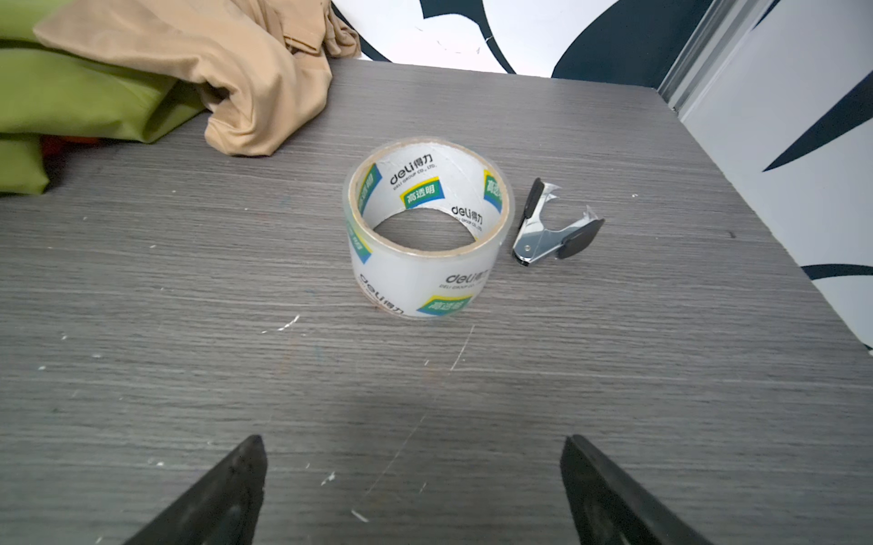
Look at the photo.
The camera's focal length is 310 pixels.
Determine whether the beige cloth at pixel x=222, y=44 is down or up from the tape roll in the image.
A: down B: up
B
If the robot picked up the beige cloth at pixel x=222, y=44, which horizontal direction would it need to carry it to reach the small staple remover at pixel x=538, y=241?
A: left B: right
B
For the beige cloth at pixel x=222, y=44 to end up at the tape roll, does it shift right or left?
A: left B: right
B
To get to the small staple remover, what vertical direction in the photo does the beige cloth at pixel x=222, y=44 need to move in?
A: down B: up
A
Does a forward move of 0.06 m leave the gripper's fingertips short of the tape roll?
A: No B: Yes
B
